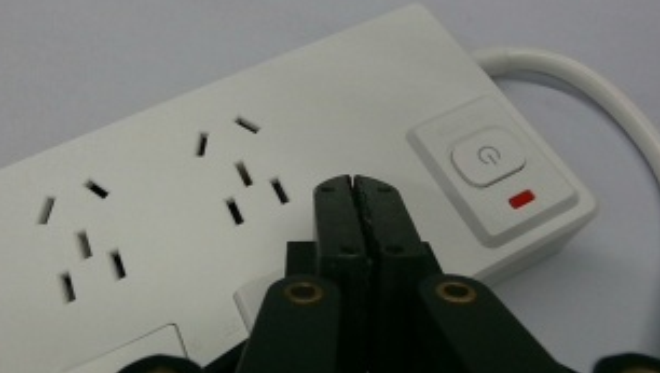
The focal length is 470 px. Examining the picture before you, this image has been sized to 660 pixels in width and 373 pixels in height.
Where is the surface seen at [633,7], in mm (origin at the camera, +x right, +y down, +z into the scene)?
(117, -69, 184)

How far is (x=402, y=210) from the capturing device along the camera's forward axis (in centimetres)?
8.8

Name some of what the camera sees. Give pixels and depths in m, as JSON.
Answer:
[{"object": "white power strip", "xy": [126, 218], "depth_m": 0.119}]

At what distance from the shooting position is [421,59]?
0.465 feet

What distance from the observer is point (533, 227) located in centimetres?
11.6

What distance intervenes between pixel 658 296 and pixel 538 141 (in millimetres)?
55

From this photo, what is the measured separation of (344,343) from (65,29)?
178 mm

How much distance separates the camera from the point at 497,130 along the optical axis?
126 mm

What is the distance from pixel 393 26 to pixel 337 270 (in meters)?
0.099

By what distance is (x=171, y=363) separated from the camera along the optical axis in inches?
2.35

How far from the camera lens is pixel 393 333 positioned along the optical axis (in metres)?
0.077

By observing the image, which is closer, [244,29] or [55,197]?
[55,197]

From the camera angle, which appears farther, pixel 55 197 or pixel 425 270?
pixel 55 197

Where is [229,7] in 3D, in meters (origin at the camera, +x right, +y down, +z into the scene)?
(-0.041, -0.073, 0.189)

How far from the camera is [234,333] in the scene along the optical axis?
4.12 inches

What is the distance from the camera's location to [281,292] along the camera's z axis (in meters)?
0.071
